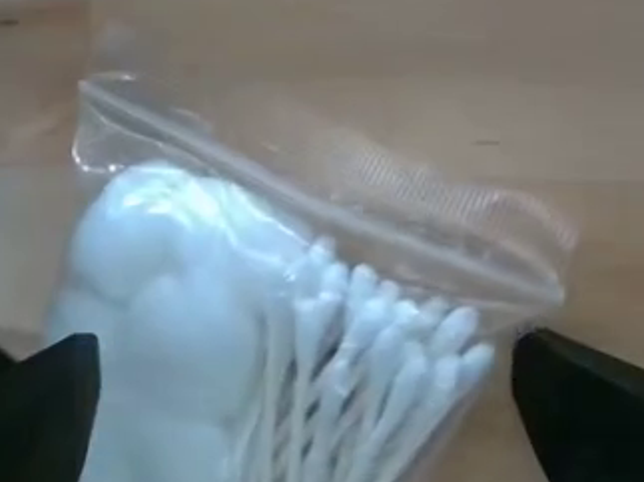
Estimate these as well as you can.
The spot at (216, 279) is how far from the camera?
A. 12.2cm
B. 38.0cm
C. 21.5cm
A

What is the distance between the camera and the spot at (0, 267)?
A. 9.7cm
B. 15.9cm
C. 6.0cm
B

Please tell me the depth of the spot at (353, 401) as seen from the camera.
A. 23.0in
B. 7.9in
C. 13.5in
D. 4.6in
D

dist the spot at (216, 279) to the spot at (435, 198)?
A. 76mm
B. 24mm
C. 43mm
C

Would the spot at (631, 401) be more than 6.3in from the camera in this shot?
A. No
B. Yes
A

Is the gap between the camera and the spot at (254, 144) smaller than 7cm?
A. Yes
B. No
B

